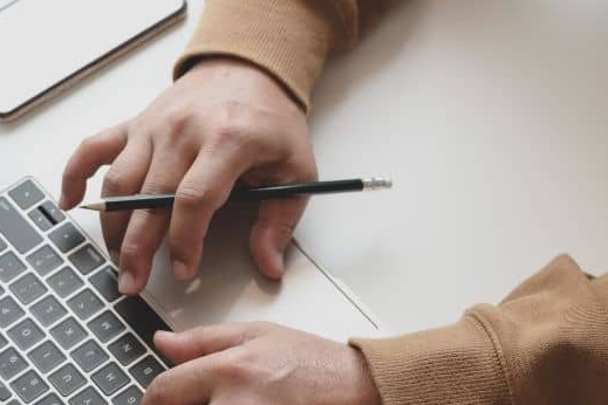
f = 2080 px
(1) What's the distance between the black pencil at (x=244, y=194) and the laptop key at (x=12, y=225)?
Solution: About 0.5 feet, straight-line.
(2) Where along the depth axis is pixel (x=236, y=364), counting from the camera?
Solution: 3.9 feet, roughly.
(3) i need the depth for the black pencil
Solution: 4.1 feet from the camera.
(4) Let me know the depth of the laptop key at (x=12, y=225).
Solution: It's roughly 4.1 feet from the lens.
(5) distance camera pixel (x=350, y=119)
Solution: Maybe 4.3 feet.
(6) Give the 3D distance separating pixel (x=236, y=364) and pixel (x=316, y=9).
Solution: ~0.9 feet
